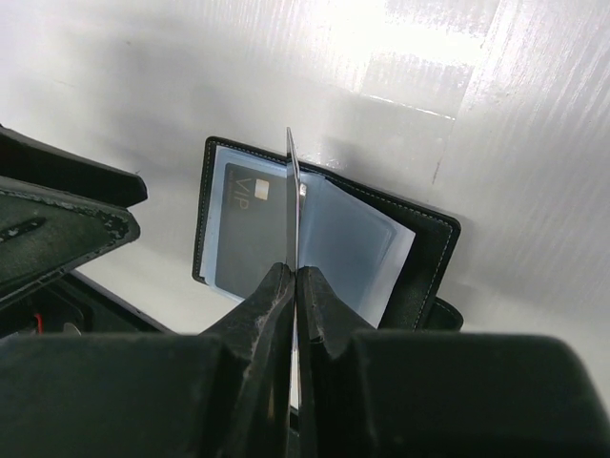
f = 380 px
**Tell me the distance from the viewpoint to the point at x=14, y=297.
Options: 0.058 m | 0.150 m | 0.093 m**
0.150 m

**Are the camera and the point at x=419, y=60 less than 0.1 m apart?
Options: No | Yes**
No

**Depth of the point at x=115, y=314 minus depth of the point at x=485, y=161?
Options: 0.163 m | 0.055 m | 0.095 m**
0.163 m

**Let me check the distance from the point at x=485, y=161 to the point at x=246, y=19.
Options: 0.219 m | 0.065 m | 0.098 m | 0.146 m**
0.146 m

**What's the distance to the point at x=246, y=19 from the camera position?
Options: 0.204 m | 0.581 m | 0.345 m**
0.204 m

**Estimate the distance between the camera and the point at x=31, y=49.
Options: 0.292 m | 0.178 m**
0.292 m

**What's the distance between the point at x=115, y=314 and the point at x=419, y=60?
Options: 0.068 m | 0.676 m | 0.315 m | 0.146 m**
0.315 m

